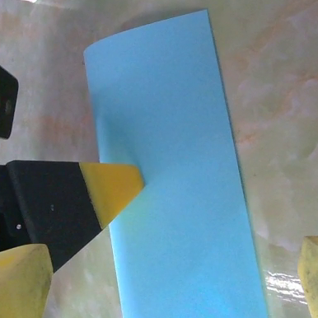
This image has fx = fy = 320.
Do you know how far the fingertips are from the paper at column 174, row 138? Around 0.11 m.
